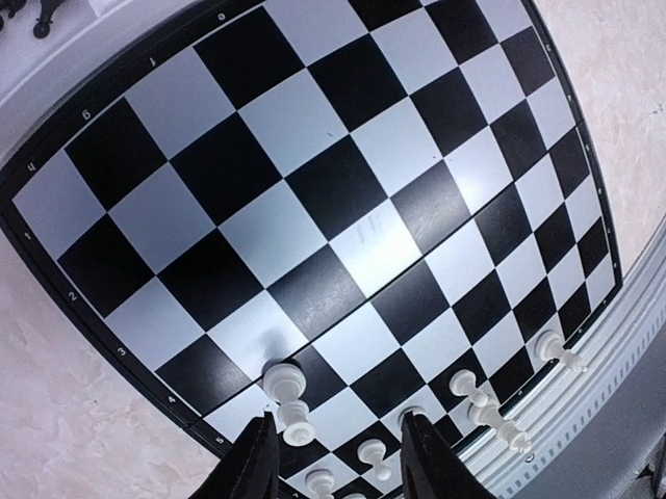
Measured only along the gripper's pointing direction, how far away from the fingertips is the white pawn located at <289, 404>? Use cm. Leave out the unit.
3.8
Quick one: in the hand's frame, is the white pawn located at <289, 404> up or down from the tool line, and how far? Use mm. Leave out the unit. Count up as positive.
-33
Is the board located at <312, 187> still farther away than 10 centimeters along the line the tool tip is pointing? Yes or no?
No
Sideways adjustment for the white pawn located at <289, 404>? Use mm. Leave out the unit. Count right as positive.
-19
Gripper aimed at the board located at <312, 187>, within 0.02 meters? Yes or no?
No
